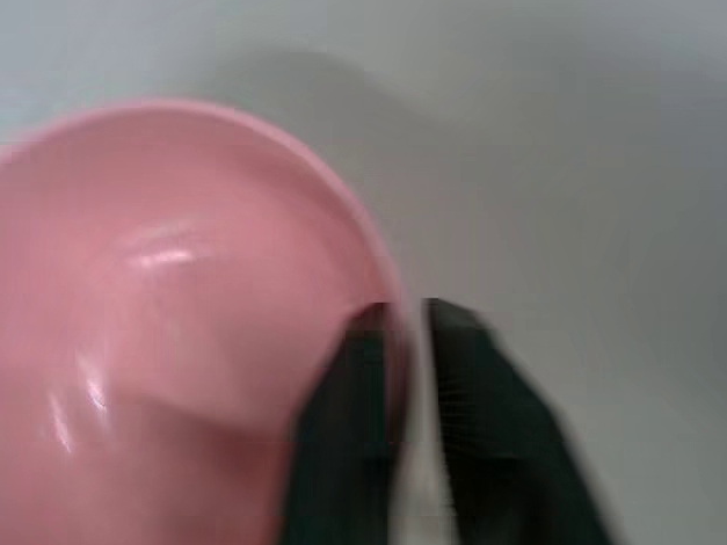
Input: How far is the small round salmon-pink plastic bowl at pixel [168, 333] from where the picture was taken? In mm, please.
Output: Approximately 139 mm.
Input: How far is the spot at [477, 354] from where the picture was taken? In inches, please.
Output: Approximately 3 in.
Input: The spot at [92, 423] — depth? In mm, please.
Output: Approximately 140 mm.
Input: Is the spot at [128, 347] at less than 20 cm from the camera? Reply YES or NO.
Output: YES.
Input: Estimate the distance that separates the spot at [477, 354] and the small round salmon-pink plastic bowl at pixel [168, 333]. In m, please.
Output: Approximately 0.10 m.
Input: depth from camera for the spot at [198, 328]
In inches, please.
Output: Approximately 5 in.
